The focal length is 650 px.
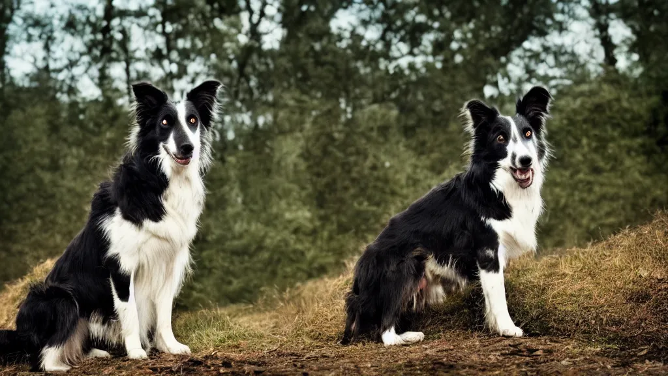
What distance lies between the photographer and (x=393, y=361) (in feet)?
14.6

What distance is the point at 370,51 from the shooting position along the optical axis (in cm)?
977

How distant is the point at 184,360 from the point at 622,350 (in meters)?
3.16

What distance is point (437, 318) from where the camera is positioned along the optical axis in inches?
234

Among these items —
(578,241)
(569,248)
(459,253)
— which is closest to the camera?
(459,253)

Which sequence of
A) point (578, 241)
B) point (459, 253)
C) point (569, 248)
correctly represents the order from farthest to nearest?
point (578, 241), point (569, 248), point (459, 253)

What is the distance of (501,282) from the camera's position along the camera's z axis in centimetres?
511

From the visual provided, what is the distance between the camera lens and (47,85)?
31.1 feet

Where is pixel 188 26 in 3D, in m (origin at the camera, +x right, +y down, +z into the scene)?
(-2.17, -2.41, 9.73)

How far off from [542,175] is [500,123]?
0.65m

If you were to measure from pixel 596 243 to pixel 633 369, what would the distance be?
309 cm

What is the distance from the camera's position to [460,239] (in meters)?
5.23

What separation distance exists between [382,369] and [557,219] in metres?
5.74

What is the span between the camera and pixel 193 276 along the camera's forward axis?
9.25 meters

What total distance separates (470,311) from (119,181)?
3.19m

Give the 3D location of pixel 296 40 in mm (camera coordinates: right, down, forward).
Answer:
(-564, -2210, 9812)

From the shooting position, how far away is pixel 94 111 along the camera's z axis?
9523mm

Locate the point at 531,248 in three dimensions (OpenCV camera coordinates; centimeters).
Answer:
(161, 49, 534)

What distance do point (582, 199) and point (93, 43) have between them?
24.2 feet

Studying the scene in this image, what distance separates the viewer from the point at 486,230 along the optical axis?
16.9ft

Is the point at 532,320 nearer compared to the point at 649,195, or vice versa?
the point at 532,320

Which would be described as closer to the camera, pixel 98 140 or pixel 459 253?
pixel 459 253

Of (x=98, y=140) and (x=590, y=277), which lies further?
(x=98, y=140)
